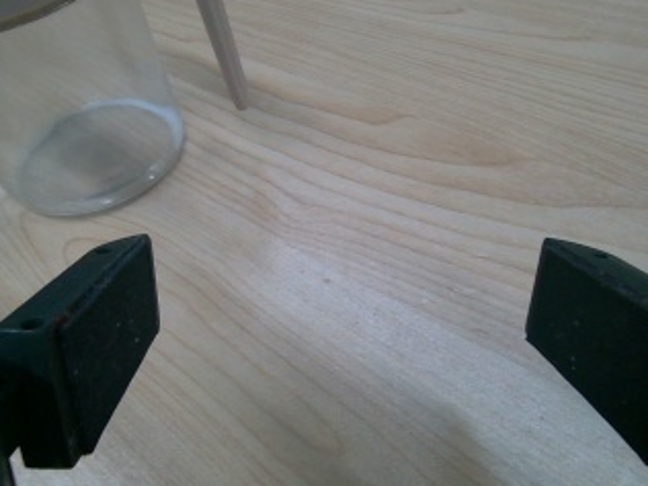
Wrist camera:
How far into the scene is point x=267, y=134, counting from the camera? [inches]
7.7 inches.
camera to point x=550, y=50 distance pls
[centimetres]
22.1 centimetres.
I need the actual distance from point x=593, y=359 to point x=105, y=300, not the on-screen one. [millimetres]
86 millimetres.
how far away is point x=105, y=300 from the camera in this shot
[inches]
2.9 inches.
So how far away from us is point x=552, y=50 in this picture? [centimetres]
22.0 centimetres.
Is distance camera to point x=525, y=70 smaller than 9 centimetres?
No.
